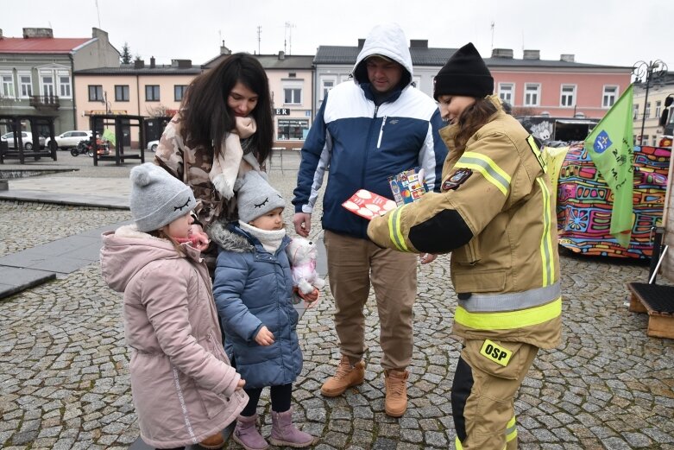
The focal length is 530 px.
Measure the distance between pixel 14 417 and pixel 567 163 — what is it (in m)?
6.55

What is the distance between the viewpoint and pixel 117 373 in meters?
3.38

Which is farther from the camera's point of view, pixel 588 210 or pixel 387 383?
pixel 588 210

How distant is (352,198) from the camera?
234 cm

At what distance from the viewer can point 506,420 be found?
188 centimetres

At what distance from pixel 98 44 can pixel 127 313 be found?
177 ft

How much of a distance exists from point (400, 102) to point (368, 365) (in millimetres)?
1768

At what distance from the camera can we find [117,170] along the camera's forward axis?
19750 mm

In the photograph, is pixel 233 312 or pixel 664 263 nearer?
pixel 233 312

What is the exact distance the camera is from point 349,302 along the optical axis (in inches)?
121

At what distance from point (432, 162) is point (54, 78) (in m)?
50.7

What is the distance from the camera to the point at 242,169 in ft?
8.13

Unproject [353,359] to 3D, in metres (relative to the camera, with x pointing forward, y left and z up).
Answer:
(3.17, -0.10, -0.81)

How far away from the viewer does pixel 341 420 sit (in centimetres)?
286

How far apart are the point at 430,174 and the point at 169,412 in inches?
68.8

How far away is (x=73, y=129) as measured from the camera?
147 feet

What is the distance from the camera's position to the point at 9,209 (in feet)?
32.0

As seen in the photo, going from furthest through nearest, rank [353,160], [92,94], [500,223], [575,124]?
[92,94]
[575,124]
[353,160]
[500,223]

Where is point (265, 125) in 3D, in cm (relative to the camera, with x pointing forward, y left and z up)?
(257, 35, 48)

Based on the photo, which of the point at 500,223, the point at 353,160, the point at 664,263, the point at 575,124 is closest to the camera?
the point at 500,223

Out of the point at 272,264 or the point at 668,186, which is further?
the point at 668,186

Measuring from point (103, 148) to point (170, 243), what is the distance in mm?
28697

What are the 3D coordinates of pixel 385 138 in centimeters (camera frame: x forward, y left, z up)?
(278, -26, 46)
